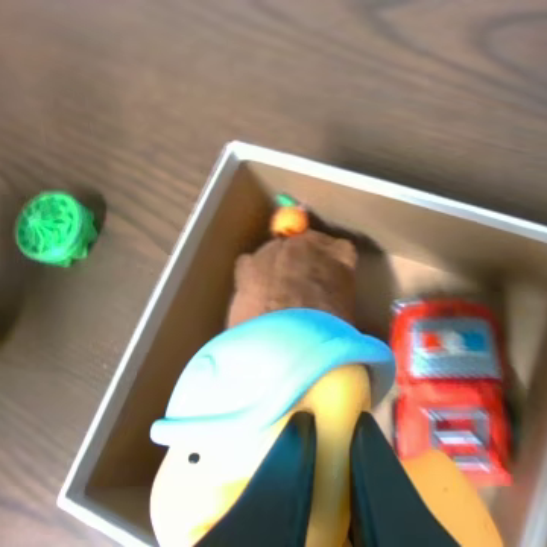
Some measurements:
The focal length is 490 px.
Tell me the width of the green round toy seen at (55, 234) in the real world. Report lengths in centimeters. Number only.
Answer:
5.5
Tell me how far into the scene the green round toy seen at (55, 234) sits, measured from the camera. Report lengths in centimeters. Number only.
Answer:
34.5
